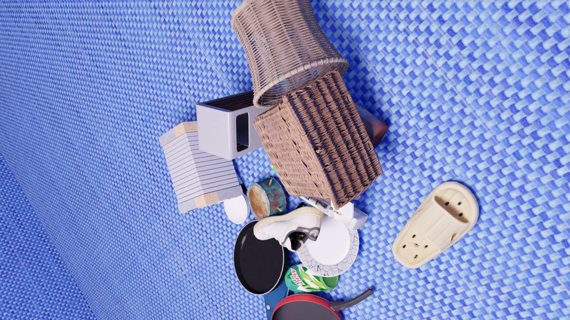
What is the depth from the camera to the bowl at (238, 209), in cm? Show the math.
Edges: (232, 197), (241, 223)
Physical size parallel to the image plane: about 8.8 cm
Size in the image = sqrt((241 - 232)^2 + (223 - 197)^2) = 28 px
Focal length: about 410 px
Depth = focal length * physical size / size in the image = 410 * 8.8 / 28 = 128.9 cm
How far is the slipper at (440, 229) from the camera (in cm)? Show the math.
Edges: (399, 262), (471, 191)
Physical size parallel to the image plane: about 22.5 cm
Size in the image = sqrt((471 - 399)^2 + (262 - 191)^2) = 101 px
Depth = focal length * physical size / size in the image = 410 * 22.5 / 101 = 91.3 cm
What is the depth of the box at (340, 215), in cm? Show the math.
Edges: (304, 196), (357, 229)
Physical size parallel to the image plane: about 15.2 cm
Size in the image = sqrt((357 - 304)^2 + (229 - 196)^2) = 62 px
Depth = focal length * physical size / size in the image = 410 * 15.2 / 62 = 100.5 cm
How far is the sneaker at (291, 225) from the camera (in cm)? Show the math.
Edges: (253, 234), (323, 213)
Physical size parallel to the image plane: about 19.6 cm
Size in the image = sqrt((323 - 253)^2 + (234 - 213)^2) = 73 px
Depth = focal length * physical size / size in the image = 410 * 19.6 / 73 = 110.1 cm
